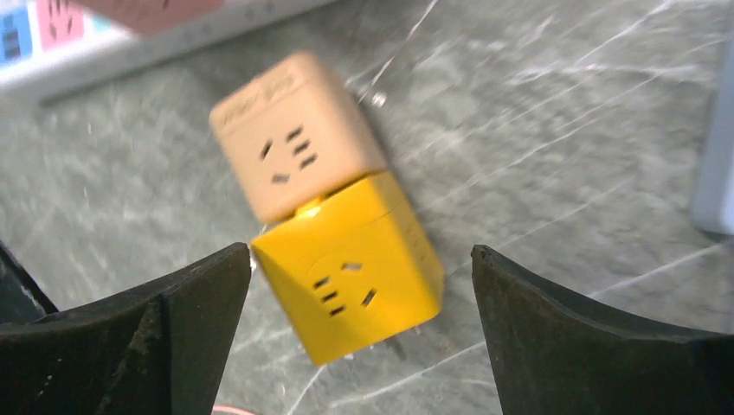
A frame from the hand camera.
Query: Find the left/right offset of the power strip at (62, 60) relative to the tips of the gripper.
A) right 185 millimetres
B) left 185 millimetres
Result: B
Query: Is the gripper going to be short of the power strip at (62, 60) even after moving 82 millimetres in the direction it points?
A) No
B) Yes
Result: B
Query: Say whether the arm needs to shift left or right to align with the socket at (289, 124).
A) right
B) left
Result: B
Query: What is the projected distance from the fingertips to the socket at (289, 124) along the approach direction?
A) 43 millimetres
B) 100 millimetres
C) 66 millimetres
Result: A
